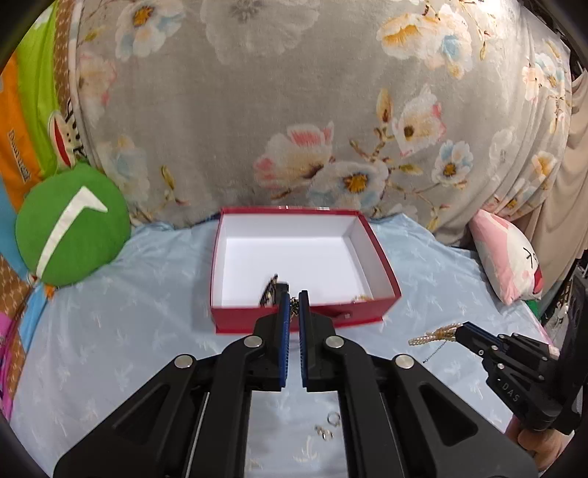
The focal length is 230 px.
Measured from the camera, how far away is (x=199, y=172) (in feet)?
1.61

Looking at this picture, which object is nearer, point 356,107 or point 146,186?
point 356,107

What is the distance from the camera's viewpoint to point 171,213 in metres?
0.56

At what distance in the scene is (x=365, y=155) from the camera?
0.51 m

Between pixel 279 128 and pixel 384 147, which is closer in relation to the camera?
pixel 279 128

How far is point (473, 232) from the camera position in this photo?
0.62 m

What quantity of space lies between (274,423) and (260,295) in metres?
0.25

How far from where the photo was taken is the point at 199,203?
21.65 inches

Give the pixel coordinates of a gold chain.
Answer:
[294, 307]

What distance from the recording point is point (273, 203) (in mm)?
589

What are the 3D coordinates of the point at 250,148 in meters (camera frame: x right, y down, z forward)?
(-0.095, -0.198, 0.462)

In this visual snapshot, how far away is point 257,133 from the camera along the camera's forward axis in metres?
0.44

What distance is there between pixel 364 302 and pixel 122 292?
0.49m

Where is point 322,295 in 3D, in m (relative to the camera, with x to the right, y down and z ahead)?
(0.059, 0.116, 0.452)

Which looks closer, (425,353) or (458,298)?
(425,353)

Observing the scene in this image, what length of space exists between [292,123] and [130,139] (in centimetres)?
37.9

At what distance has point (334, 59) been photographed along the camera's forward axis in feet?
1.09

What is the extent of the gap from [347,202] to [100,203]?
675 mm

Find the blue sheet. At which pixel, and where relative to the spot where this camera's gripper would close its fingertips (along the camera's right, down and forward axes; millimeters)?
[110, 331], offset (-354, 144, 172)
